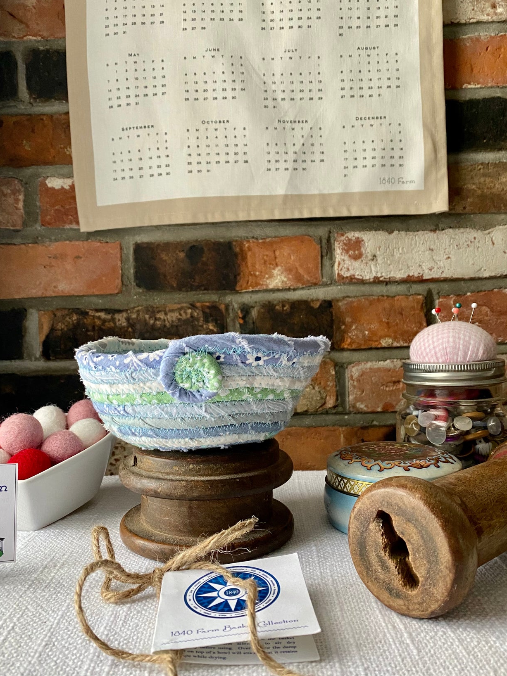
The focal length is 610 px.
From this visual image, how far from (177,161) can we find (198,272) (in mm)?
159

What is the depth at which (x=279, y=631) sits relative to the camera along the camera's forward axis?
42cm

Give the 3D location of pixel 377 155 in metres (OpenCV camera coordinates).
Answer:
(0.17, -0.26, 0.85)

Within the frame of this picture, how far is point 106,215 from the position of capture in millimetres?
863

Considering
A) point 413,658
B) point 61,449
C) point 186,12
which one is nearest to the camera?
point 413,658

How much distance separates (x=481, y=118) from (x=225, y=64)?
369 mm

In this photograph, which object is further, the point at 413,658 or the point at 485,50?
the point at 485,50

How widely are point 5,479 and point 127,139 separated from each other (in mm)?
507

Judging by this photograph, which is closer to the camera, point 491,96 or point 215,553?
point 215,553

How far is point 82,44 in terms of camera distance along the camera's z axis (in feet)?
2.77

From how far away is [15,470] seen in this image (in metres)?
0.55

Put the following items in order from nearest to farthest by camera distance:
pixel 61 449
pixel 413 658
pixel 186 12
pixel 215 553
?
1. pixel 413 658
2. pixel 215 553
3. pixel 61 449
4. pixel 186 12

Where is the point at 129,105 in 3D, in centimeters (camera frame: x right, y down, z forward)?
(-17, -33, 85)

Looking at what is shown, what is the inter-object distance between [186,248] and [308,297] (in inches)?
7.5

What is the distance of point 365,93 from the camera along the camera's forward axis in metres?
0.85

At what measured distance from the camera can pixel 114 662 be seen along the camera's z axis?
0.41 m

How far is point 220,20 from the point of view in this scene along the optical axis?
0.83 m

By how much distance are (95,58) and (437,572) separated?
78cm

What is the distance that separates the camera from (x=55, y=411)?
74cm

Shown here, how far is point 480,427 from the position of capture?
70cm

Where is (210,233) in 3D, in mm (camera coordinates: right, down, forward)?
(-62, -151, 878)

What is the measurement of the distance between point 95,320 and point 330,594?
54 centimetres
